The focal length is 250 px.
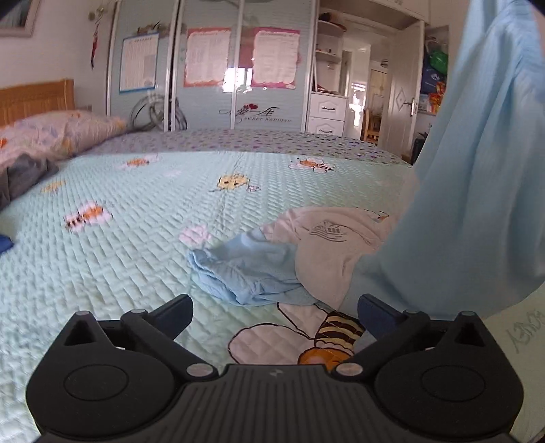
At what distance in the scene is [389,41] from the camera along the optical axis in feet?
7.74

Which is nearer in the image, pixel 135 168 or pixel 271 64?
pixel 135 168

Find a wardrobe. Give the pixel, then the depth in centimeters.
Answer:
(211,68), 196.6 centimeters

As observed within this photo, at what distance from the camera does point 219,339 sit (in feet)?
0.68

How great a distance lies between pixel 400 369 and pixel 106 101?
2.94 metres

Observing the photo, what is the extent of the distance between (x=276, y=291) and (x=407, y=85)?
9.475ft

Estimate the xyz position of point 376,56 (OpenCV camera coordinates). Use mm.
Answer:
(1365, -2392, 2605)

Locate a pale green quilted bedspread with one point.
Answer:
[136,245]

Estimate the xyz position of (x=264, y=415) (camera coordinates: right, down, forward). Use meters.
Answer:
(-0.002, 0.039, 0.044)

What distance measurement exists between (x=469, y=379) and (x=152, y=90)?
2.72 meters

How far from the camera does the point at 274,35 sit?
1828 millimetres

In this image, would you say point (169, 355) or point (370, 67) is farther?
point (370, 67)

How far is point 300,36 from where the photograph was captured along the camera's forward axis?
184.3 centimetres

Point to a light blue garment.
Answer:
(477, 177)

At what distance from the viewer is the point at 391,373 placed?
5.4cm

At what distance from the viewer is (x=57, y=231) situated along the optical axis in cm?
33.0

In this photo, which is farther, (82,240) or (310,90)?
(310,90)

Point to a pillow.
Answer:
[61,133]

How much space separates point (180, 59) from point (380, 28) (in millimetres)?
2402

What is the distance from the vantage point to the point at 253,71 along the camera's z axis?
2008mm

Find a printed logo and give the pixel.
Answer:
(328, 230)

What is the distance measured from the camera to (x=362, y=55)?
8.620ft
